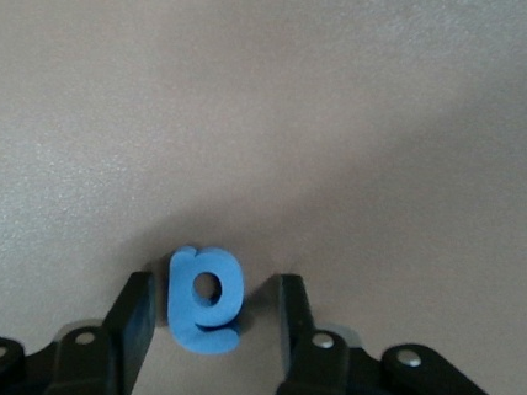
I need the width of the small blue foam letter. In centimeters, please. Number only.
2.3
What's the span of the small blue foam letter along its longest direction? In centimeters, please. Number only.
3.4
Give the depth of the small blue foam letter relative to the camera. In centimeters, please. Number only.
15.2
